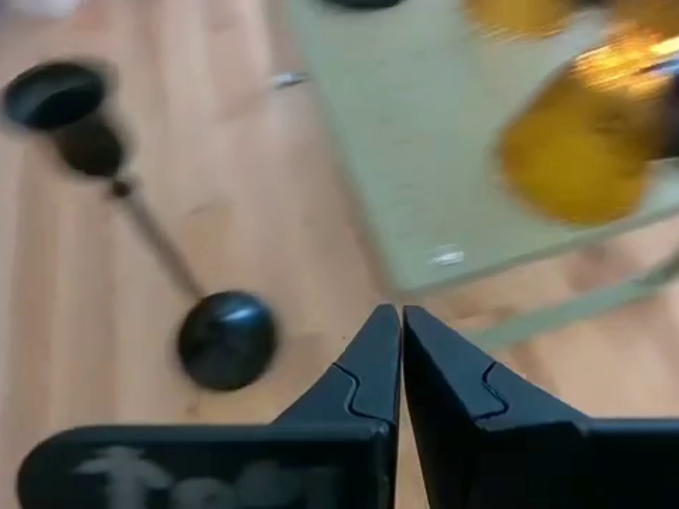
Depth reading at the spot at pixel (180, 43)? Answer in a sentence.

The spot at pixel (180, 43) lies at roughly 48.3 centimetres from the camera.

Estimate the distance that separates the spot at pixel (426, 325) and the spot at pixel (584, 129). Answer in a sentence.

Taking depth into account, the spot at pixel (426, 325) and the spot at pixel (584, 129) are 12.2 centimetres apart.

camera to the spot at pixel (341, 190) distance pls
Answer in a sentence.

The z-distance from the camera to the spot at pixel (341, 190) is 37.5 centimetres.

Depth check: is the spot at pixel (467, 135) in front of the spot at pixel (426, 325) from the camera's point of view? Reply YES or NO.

NO

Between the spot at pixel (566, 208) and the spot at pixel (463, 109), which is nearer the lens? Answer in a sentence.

Between the spot at pixel (463, 109) and the spot at pixel (566, 208), the lens is nearest to the spot at pixel (566, 208).

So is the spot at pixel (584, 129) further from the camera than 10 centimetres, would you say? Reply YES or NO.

YES

